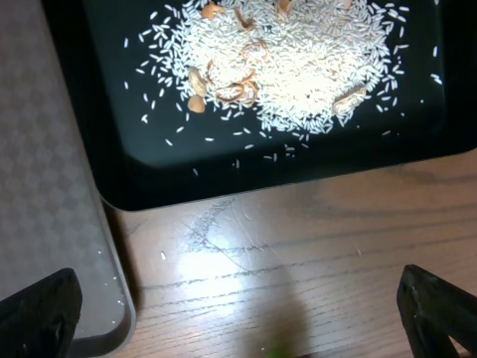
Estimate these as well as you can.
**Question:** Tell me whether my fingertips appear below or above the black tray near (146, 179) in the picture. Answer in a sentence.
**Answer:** The fingertips appear below the black tray near (146, 179) in the picture.

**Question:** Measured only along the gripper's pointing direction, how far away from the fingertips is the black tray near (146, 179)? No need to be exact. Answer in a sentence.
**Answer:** The along-axis distance from the fingertips to the black tray near (146, 179) works out to 0.17m.

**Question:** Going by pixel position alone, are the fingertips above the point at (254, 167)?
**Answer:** No.

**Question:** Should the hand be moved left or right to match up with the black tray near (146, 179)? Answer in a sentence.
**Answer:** To grasp the black tray near (146, 179), the jaws have to slide left.

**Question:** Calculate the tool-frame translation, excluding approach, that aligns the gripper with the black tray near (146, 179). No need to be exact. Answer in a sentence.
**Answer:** The in-plane displacement from the gripper axis to the black tray near (146, 179) amounts to 0.07m to the left and 0.04m down.

